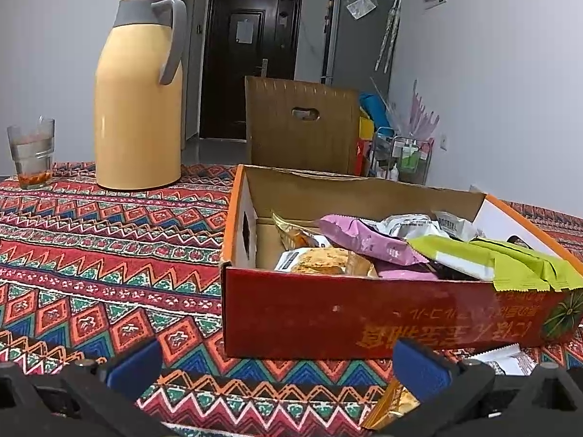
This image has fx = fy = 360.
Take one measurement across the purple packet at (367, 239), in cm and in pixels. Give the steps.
Real span ≈ 9.6 cm
Opposite edges: (320, 219), (421, 263)
Span in pixels = √((421 − 320)² + (263 − 219)²) = 110 px
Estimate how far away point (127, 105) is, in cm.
43.4
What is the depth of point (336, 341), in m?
0.221
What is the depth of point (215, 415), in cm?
18.4
